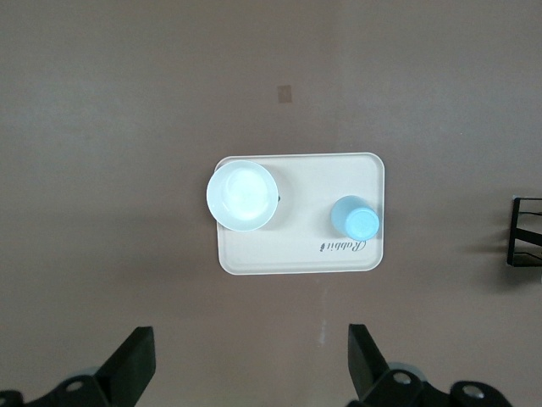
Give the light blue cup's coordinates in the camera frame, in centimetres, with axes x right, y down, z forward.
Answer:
(12.9, 2.0, 52.4)
